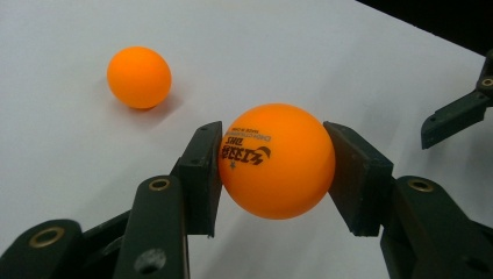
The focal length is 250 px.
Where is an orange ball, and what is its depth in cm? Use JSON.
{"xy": [276, 162], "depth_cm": 7.9}
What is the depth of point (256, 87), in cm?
20.9
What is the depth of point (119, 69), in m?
0.154
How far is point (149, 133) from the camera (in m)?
0.170
